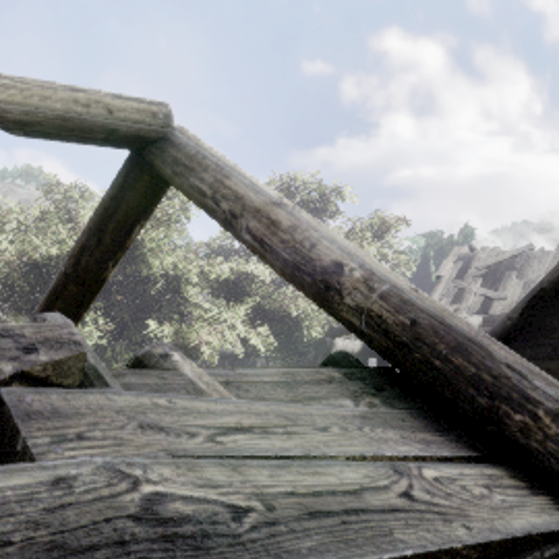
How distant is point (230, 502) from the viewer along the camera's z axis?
185 centimetres

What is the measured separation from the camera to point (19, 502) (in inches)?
60.6

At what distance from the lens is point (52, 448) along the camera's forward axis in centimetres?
188

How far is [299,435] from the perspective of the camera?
8.17ft

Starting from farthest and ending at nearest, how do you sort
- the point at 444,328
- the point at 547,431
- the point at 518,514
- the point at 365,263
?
the point at 365,263, the point at 444,328, the point at 547,431, the point at 518,514

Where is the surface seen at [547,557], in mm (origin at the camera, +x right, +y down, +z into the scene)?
(951, 943, 2527)

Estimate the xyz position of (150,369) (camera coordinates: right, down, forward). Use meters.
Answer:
(-0.52, 0.34, 2.88)

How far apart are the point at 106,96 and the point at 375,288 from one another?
9.25 ft

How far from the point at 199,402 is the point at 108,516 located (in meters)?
0.90

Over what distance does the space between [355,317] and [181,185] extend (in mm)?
2014

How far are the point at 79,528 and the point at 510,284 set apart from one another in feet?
78.4

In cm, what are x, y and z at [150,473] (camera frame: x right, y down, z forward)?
(-32, 46, 181)

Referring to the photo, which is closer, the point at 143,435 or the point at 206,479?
the point at 206,479

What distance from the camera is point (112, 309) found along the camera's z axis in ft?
76.2

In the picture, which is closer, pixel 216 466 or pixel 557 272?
pixel 216 466

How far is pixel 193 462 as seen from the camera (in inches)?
76.8

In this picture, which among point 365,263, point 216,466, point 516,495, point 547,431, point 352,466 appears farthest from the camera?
point 365,263

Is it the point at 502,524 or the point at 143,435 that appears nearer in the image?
the point at 143,435

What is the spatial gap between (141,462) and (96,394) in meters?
0.48

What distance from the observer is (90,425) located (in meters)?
2.02

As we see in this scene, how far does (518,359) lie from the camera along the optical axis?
10.8 feet

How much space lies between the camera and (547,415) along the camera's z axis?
301cm

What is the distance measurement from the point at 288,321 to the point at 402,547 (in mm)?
25332
